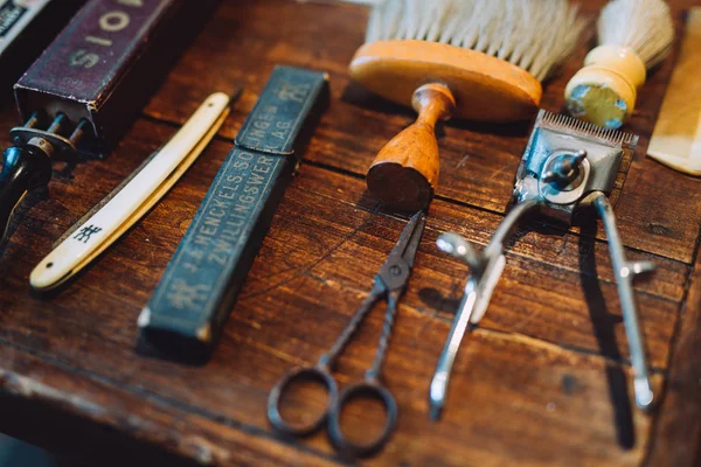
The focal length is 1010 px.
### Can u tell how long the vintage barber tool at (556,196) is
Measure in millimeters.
~179 mm

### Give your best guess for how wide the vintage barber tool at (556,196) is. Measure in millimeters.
~112 mm

